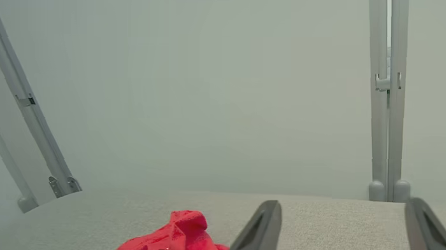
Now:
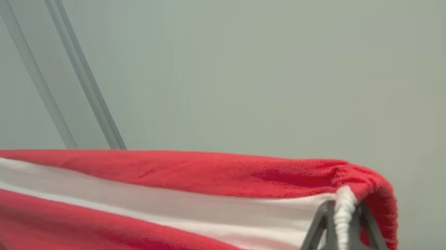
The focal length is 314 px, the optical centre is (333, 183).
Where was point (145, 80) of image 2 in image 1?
out of view
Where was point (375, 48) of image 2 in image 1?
out of view
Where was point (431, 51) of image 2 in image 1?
out of view
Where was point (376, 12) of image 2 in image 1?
out of view
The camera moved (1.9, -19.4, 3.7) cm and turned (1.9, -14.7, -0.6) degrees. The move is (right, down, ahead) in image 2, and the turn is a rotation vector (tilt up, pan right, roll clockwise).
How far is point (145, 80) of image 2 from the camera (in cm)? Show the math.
In image 1: out of view, so can't triangulate
Depth by eye ≈ 78.6 cm
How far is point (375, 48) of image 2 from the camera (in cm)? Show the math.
In image 1: out of view, so can't triangulate
Depth by eye ≈ 54.6 cm
